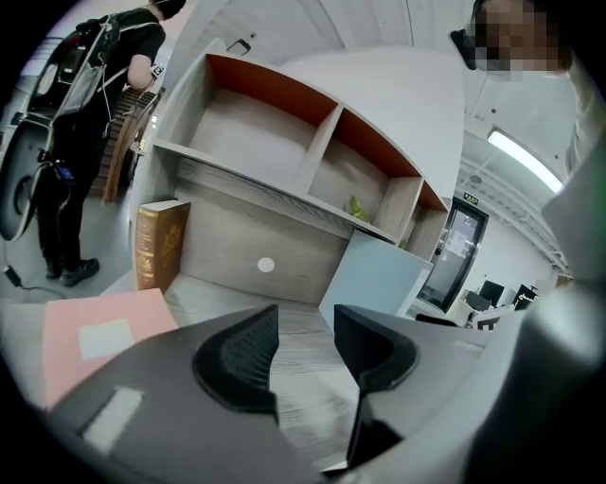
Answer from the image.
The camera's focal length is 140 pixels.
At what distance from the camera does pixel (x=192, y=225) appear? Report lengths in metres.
0.327 metres
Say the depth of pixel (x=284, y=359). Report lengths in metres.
0.260 metres
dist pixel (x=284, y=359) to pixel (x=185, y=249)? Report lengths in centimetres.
38.9 centimetres
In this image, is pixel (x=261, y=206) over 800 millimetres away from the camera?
no
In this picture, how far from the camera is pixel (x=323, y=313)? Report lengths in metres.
0.473 metres
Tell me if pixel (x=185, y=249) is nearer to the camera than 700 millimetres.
yes
